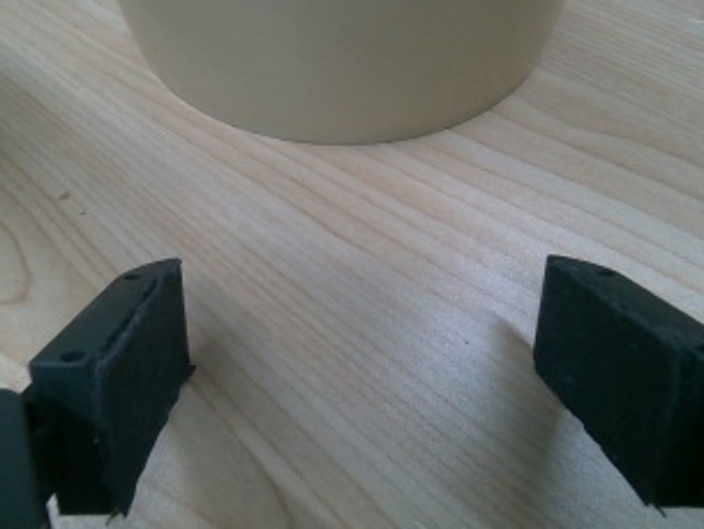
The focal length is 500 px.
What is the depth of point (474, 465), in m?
0.093
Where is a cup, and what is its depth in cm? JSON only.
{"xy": [315, 58], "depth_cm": 10.9}
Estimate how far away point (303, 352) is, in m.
0.104
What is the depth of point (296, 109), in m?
0.123
